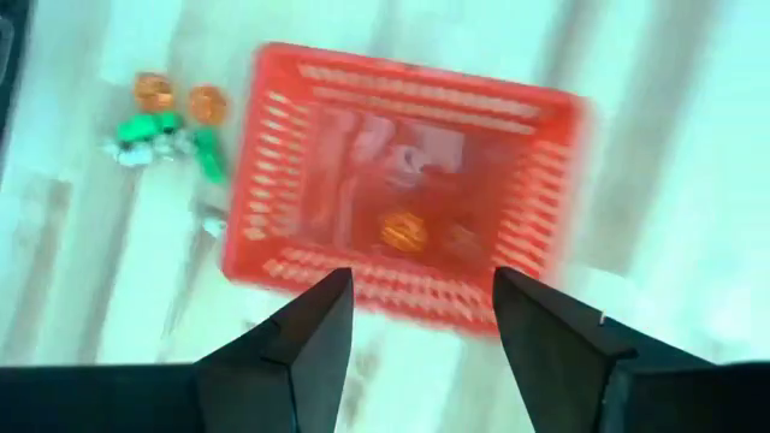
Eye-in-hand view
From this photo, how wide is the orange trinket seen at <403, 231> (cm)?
2.7 cm.
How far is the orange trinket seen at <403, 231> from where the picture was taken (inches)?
9.2 in.
